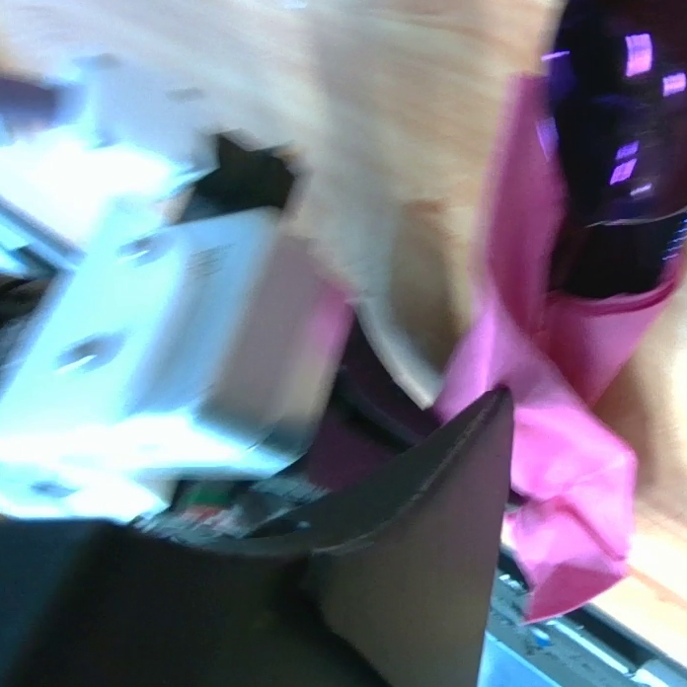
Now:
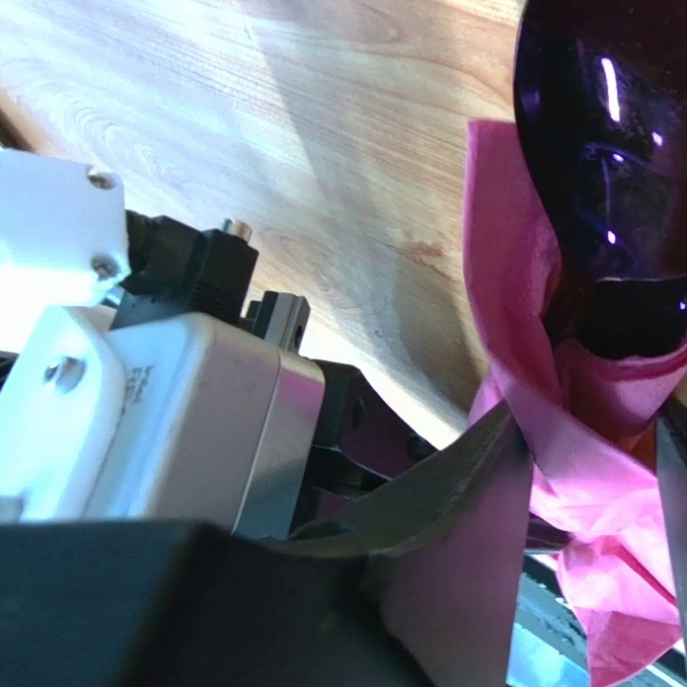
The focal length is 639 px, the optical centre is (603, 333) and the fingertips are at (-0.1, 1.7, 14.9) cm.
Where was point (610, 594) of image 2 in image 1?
[556, 547]
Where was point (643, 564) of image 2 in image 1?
[586, 517]
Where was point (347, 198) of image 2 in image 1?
[359, 156]
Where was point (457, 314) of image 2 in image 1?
[446, 269]
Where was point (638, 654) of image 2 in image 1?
[575, 596]
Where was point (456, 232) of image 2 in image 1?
[466, 185]
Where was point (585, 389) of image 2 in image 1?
[567, 329]
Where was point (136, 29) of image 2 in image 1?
out of view
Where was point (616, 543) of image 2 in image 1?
[568, 500]
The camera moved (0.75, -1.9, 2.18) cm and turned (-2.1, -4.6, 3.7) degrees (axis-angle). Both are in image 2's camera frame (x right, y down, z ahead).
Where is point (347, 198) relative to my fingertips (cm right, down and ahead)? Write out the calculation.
In image 1: (359, 156)
Lens distortion: small
Without the rotation = (359, 156) rotated by (2.1, 4.6, -3.7) degrees = (403, 150)
Shift in x = 403 - 347 = 56 px
Pixels from centre = 403 - 603 = -200 px
Depth = (focal length * move right - pixels from centre * move ahead) / shift = (639 * 0.75 - (-200) * 2.18) / 56 = (479.25 - (-436)) / 56 = 915.25 / 56 = 16.3 cm
Right of the camera = (x - centre x) * depth / focal length = (347 - 603) * 16.3 / 639 = -6.5 cm
Down from the camera = (y - centre y) * depth / focal length = (198 - 333) * 16.3 / 639 = -3.4 cm
From the fingertips = (right, down, depth) - fingertips = (-6.5, -3.4, 16.3) - (-0.1, 1.7, 14.9) = (-6.4, -5.1, 1.4) cm
Is that point where the fingertips would close? no
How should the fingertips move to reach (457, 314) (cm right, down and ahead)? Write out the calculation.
In image 1: (446, 269)
Lens distortion: small
Without the rotation = (446, 269) rotated by (2.1, 4.6, -3.7) degrees = (494, 255)
Shift in y = 255 - 314 = -59 px
Pixels from centre = 255 - 333 = -78 px
Depth = (focal length * move down - pixels from centre * move ahead) / shift = (639 * (-1.9) - (-78) * 2.18) / (-59) = (-1214.1 - (-170.04)) / (-59) = -1044.06 / (-59) = 17.7 cm
Right of the camera = (x - centre x) * depth / focal length = (457 - 603) * 17.7 / 639 = -4.0 cm
Down from the camera = (y - centre y) * depth / focal length = (314 - 333) * 17.7 / 639 = -0.5 cm
From the fingertips = (right, down, depth) - fingertips = (-4.0, -0.5, 17.7) - (-0.1, 1.7, 14.9) = (-3.9, -2.2, 2.8) cm
Is that point where the fingertips would close? no
